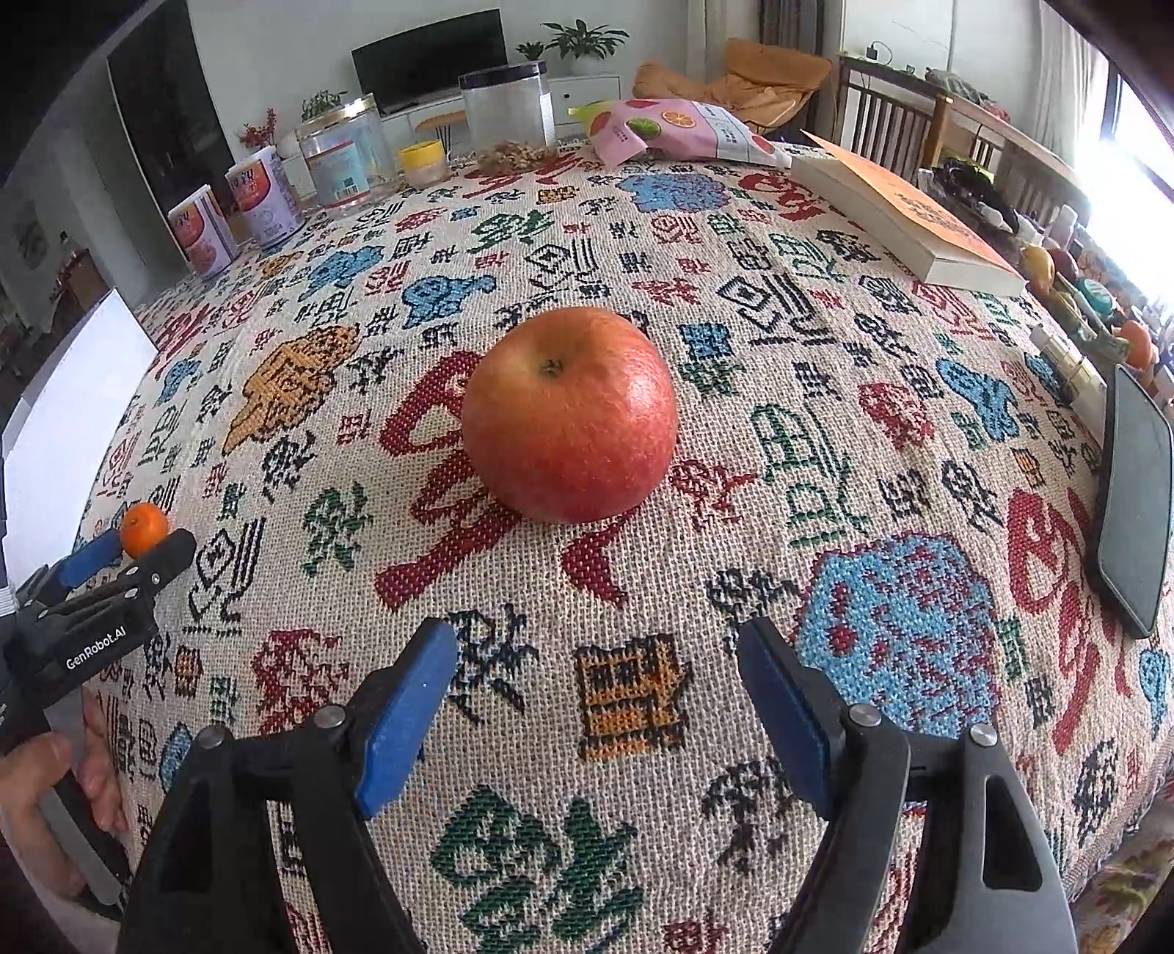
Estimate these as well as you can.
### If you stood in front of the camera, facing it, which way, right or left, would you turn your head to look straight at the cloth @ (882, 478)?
Left.

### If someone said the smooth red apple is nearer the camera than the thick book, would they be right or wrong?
Right.

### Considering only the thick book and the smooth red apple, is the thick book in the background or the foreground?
The background.

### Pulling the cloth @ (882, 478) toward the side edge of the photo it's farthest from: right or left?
Left.

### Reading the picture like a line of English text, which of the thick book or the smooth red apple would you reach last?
The thick book.

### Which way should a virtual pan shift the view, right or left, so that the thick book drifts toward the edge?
Left.

